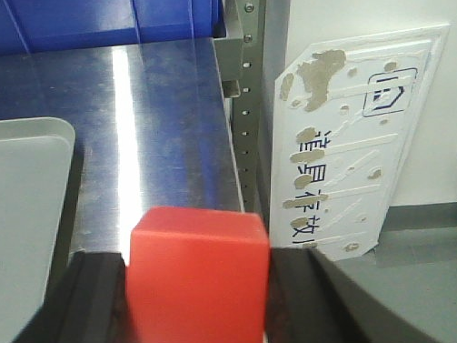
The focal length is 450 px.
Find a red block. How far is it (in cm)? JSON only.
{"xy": [197, 274], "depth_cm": 9.6}
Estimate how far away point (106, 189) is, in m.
0.366
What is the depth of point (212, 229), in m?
0.100
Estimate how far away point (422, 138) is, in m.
0.969
